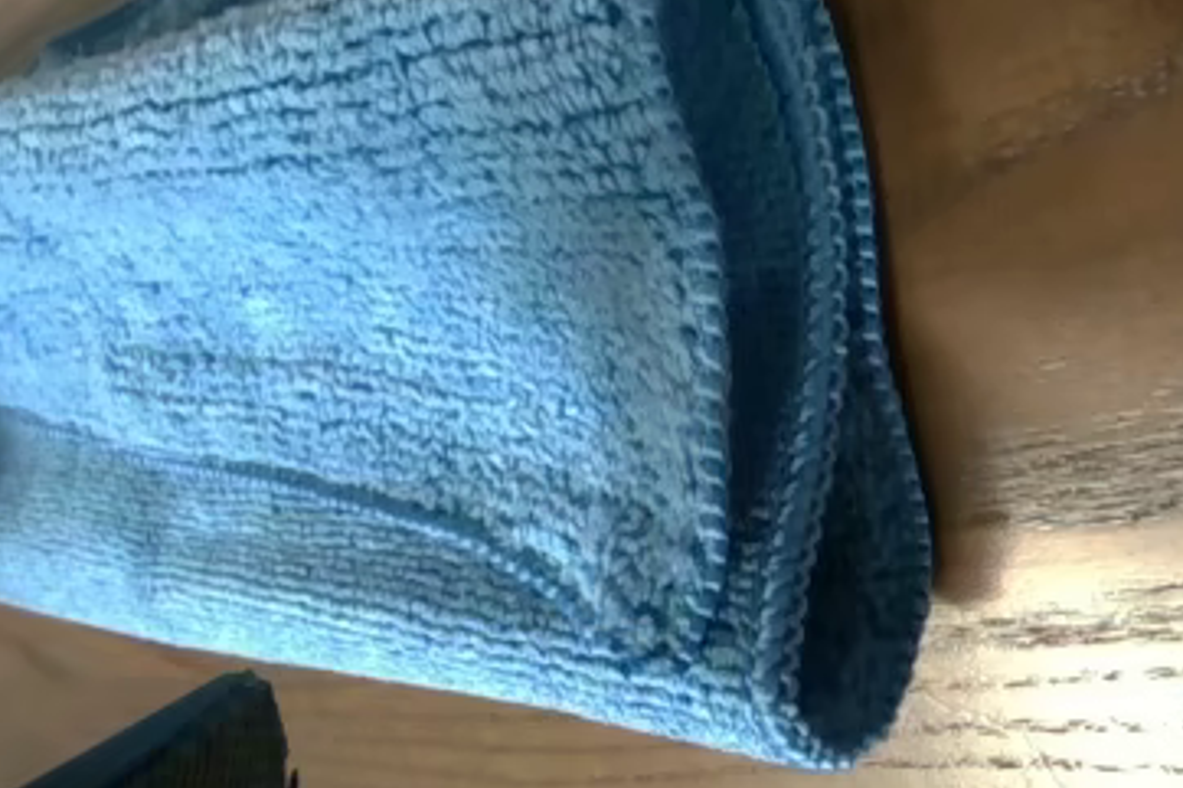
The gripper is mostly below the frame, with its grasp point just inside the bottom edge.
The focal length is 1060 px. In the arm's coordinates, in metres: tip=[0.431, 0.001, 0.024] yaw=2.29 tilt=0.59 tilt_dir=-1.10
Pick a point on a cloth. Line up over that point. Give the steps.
Cloth: at (377, 269)
Going straight down, the gripper lands at: (861, 637)
Error right in the picture ≈ -0.070 m
Error up in the picture ≈ 0.033 m
Picture right, in the arm's axes = (cos(yaw), sin(yaw)) = (cos(2.29), sin(2.29)) = (-0.659, 0.752)
Picture up, in the arm's axes = (-sin(yaw), cos(yaw)) = (-0.752, -0.659)
Move = error right × picture right + error up × picture up = -0.070 × (-0.659, 0.752) + 0.033 × (-0.752, -0.659) = (0.021, -0.074) m
Goal = tip + move = (0.431, 0.001) + (0.021, -0.074) = (0.452, -0.073) m
Length of the move = √(0.021² + (-0.074)²) = 0.077 m
Already lined up (within 0.02 m)? 0.077 ≥ 0.02, so no
